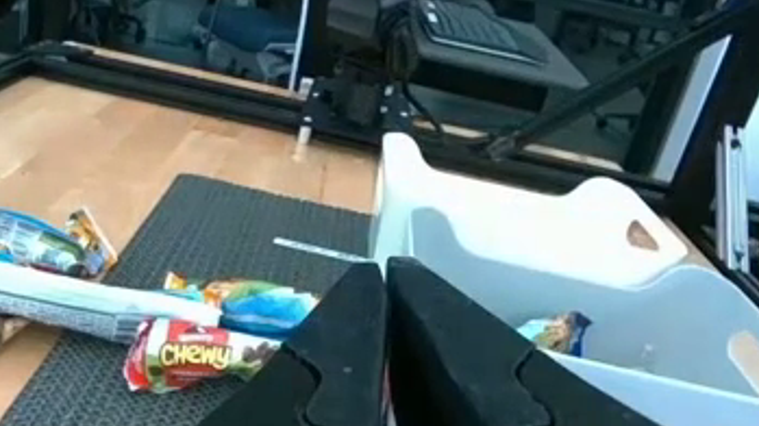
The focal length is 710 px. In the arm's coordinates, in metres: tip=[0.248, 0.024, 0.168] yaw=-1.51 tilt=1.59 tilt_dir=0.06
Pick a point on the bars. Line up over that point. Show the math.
Bars: pixel (9, 272)
Going straight down, the gripper lands: below the picture
Error right in the picture: about -0.134 m
Error up in the picture: about 0.239 m
Picture right, in the arm's axes = (cos(yaw), sin(yaw)) = (cos(-1.51), sin(-1.51)) = (0.061, -0.998)
Picture up, in the arm's axes = (-sin(yaw), cos(yaw)) = (0.998, 0.061)
Move = error right * picture right + error up * picture up = -0.134 * (0.061, -0.998) + 0.239 * (0.998, 0.061) = (0.230, 0.148) m
New position = tip + move = (0.248, 0.024) + (0.230, 0.148) = (0.478, 0.172) m
Length of the move = sqrt(0.230^2 + 0.148^2) = 0.274 m
Lined up to begin with (within 0.02 m)? 0.274 >= 0.02, so no
